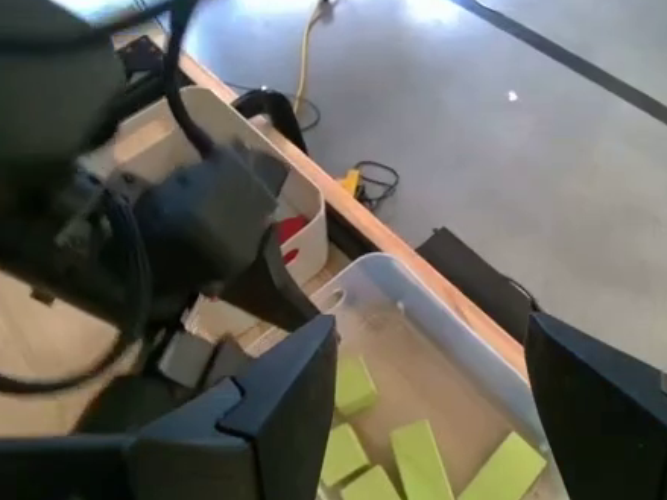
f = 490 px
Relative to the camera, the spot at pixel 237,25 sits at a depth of 2065 mm.
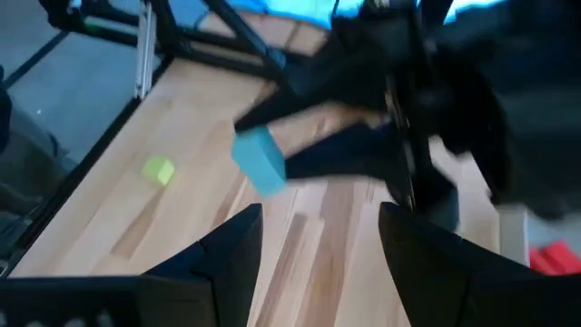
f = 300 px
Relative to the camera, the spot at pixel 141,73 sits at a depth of 508 mm.
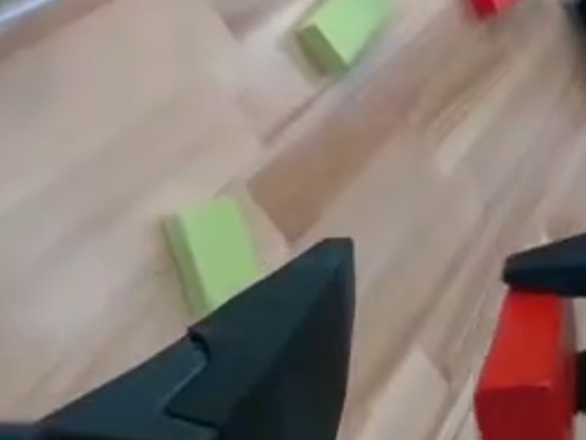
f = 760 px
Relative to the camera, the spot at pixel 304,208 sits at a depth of 368 mm.
